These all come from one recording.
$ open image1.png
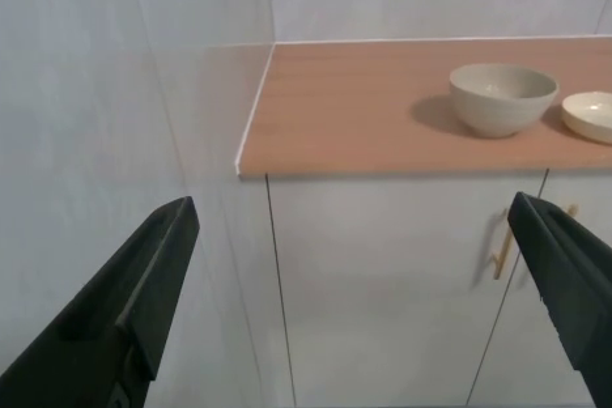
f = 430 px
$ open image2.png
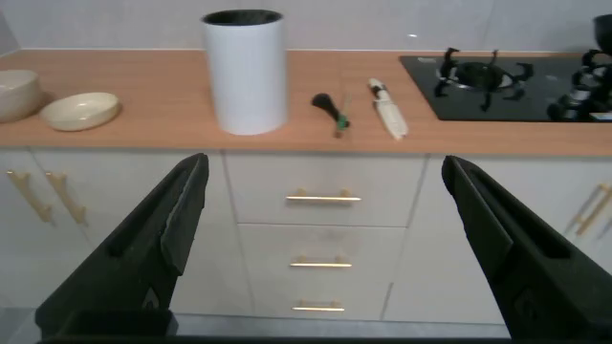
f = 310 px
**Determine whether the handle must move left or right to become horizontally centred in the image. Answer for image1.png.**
left

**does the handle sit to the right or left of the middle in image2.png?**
left

